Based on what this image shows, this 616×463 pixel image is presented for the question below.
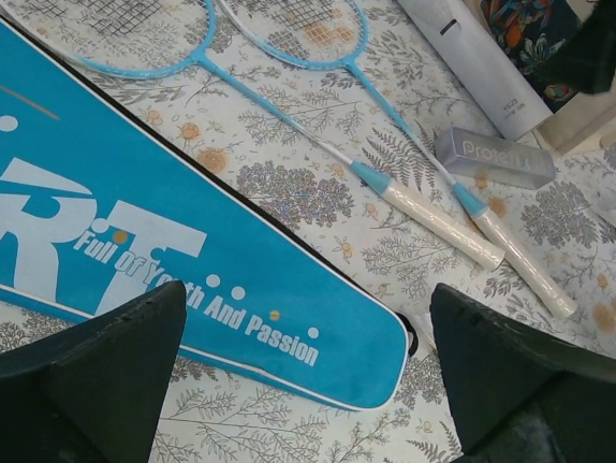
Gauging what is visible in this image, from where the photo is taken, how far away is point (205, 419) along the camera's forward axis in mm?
337

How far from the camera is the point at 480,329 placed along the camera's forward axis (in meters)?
0.104

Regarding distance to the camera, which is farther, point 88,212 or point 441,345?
point 88,212

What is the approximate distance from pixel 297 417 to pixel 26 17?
1.519 feet

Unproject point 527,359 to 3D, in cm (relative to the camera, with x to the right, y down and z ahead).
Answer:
(4.4, 2.5, 8.2)

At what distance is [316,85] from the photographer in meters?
0.516

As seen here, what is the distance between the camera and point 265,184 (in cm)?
43.9

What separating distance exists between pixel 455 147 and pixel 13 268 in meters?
0.465

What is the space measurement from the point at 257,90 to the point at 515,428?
45.5 cm

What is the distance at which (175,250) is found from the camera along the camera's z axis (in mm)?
364

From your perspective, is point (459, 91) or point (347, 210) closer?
point (347, 210)

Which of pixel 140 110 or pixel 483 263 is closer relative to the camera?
pixel 140 110

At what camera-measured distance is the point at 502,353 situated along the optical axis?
9.2 cm

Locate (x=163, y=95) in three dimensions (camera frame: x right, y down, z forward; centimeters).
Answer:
(-15.0, -14.2, 43.6)

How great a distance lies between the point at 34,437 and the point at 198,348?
11.14 inches

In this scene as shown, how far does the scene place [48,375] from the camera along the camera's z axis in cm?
7.2

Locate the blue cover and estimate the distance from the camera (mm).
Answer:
(127, 234), 357 mm

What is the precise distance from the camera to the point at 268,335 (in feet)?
1.189
